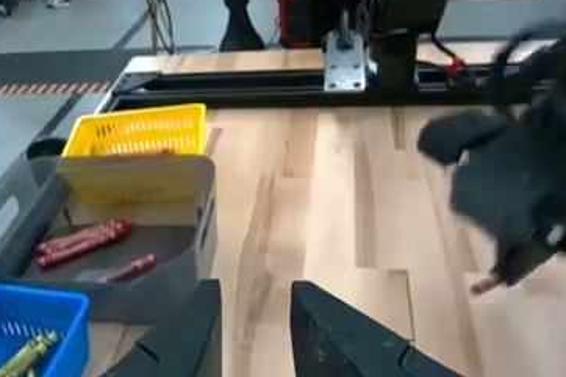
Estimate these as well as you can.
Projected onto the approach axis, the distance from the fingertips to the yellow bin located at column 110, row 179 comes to 395 mm.
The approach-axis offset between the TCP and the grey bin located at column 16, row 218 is 349 mm.
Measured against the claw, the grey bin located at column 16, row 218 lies left.
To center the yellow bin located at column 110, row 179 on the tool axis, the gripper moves 113 mm to the left and 85 mm down.
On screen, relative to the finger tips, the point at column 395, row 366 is lower.
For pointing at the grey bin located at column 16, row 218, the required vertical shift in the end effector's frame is down.
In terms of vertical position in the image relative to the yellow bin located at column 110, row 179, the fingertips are further down.
